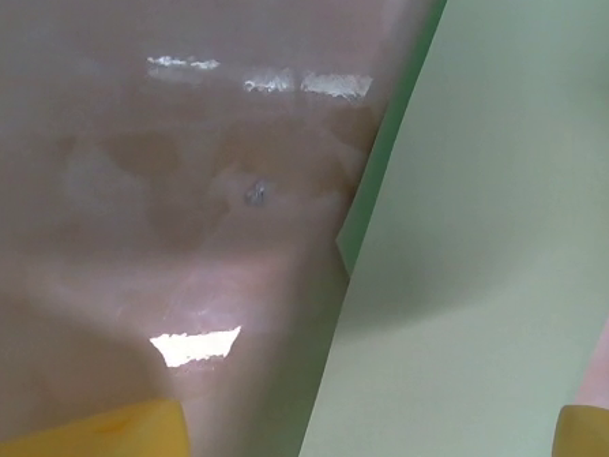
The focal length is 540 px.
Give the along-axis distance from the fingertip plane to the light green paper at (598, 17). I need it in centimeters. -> About 6.1 centimetres.
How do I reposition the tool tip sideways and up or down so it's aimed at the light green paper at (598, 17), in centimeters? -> The move is 5.1 centimetres to the right and 6.3 centimetres up.
